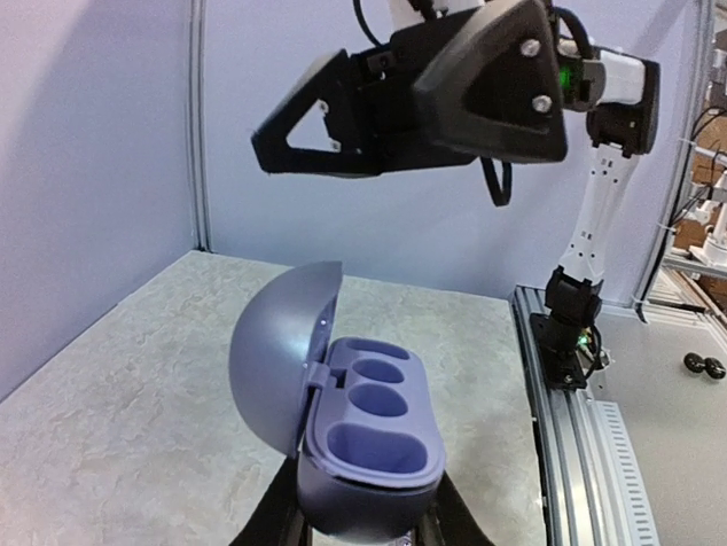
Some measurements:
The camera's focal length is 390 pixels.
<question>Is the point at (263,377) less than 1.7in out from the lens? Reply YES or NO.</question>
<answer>NO</answer>
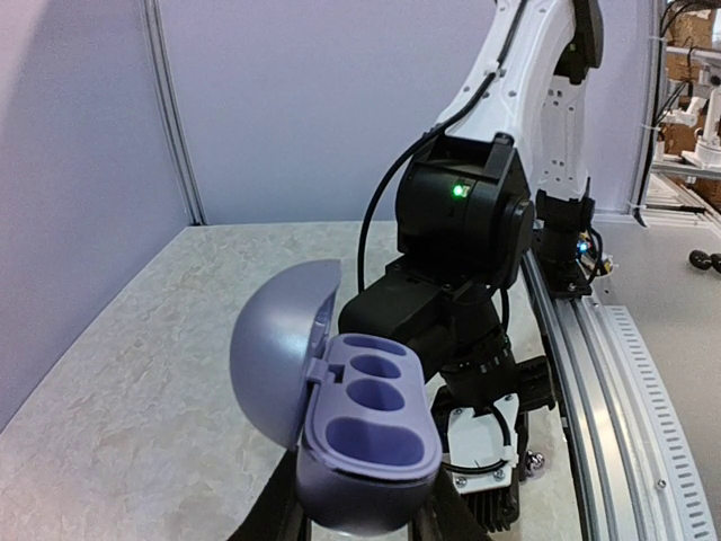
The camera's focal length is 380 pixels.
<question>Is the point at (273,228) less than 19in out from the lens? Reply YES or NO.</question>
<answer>NO</answer>
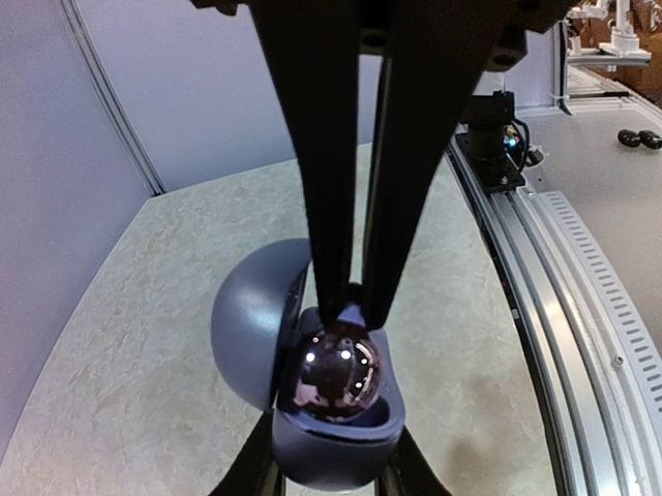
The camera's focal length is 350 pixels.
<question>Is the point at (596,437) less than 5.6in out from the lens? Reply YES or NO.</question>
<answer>NO</answer>
